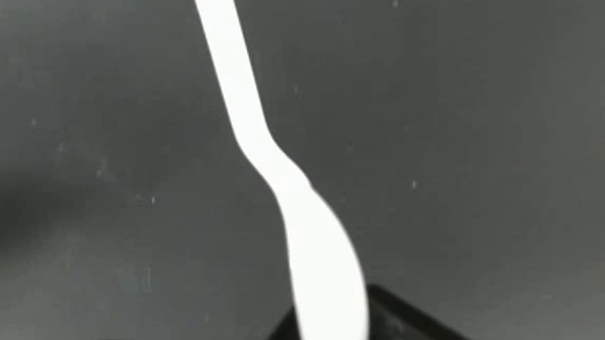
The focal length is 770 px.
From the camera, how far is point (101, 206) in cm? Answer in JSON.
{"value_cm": 26.4}
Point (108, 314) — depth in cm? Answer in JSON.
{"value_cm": 28.5}
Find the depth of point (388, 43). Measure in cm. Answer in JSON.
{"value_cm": 25.3}
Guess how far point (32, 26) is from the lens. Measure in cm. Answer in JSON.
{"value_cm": 23.4}
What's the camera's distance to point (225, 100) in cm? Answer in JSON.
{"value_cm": 24.8}
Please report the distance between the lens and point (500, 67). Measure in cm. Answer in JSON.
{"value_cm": 26.2}
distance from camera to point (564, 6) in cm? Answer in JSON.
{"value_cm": 25.6}
